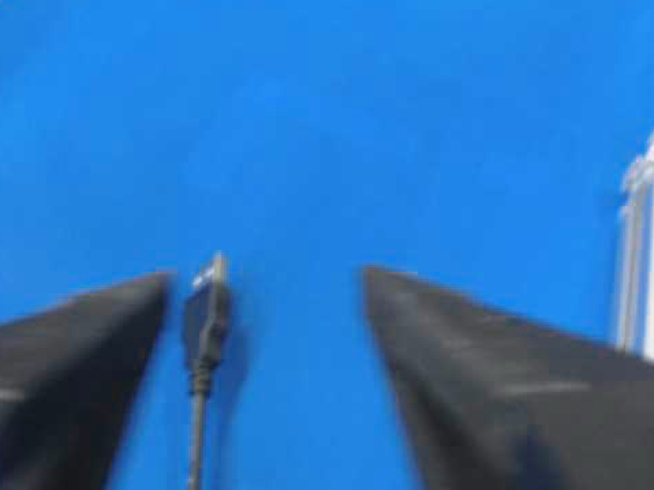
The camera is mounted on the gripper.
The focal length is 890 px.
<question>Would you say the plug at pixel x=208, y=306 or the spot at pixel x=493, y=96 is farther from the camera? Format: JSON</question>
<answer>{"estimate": "spot at pixel x=493, y=96"}</answer>
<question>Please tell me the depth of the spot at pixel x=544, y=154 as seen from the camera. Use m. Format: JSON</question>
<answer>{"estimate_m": 0.343}</answer>
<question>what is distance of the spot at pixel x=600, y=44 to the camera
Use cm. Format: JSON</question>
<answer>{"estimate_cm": 39.8}</answer>
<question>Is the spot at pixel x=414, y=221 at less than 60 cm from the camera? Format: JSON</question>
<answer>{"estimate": true}</answer>
